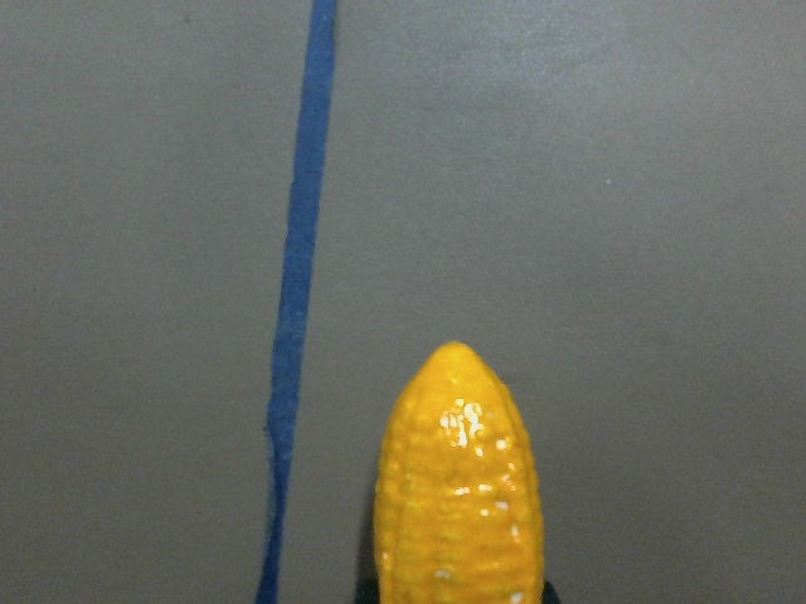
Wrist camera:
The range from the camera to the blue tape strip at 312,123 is 193 millimeters.
